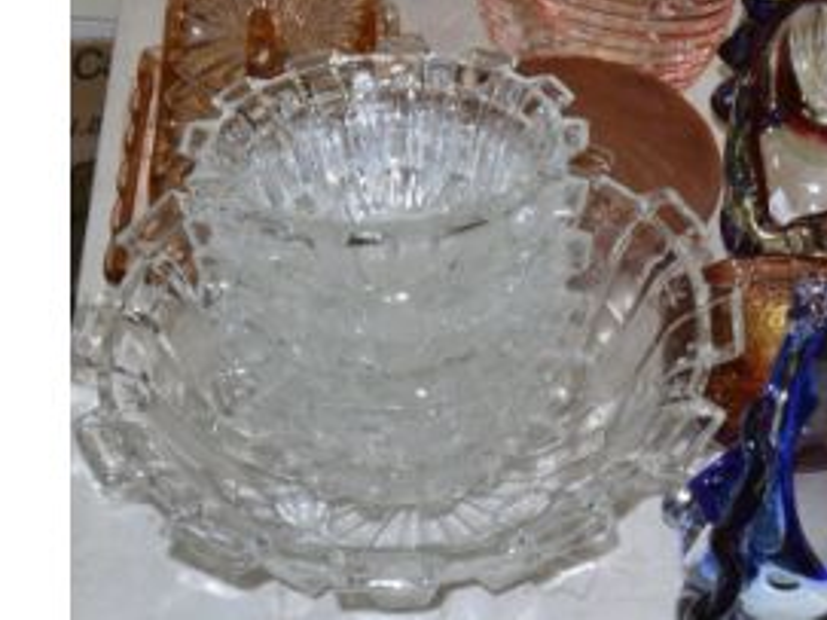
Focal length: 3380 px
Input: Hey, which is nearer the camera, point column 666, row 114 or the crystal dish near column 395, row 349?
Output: The crystal dish near column 395, row 349 is closest.
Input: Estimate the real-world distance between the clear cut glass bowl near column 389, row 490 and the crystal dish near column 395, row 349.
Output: The distance is about 0.05 meters.
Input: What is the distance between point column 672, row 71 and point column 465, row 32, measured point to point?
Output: Best guess: 0.10 meters.
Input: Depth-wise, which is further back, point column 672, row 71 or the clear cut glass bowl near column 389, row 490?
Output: The more distant is point column 672, row 71.
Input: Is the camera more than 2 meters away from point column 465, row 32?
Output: No
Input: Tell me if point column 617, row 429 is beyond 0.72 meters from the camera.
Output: Yes
